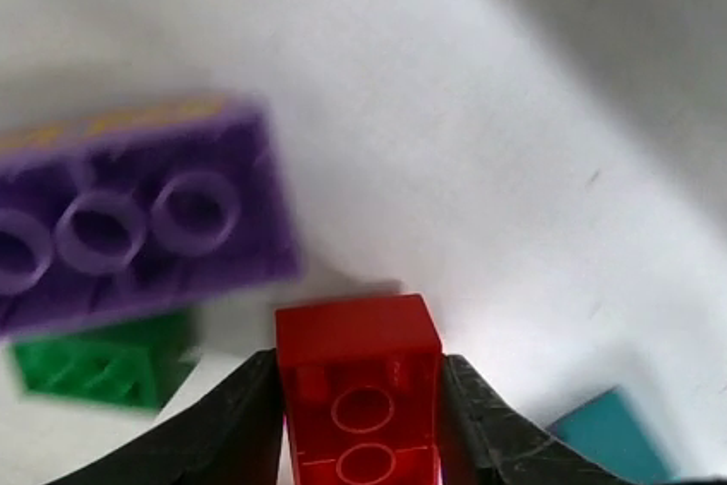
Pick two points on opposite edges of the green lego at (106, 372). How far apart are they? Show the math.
Physical size: about 3.4 cm
Endpoints: (25, 388), (191, 356)
Apparent size = sqrt((191 - 25)^2 + (388 - 356)^2) = 169 px
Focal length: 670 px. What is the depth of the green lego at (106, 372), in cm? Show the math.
Depth = focal length * physical size / apparent size = 670 * 3.4 / 169 = 13.5 cm
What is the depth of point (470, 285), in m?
0.154
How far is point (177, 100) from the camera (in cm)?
12.4
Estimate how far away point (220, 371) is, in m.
0.156
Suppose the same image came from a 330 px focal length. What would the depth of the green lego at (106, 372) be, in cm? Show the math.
Depth = focal length * physical size / apparent size = 330 * 3.4 / 169 = 6.6 cm
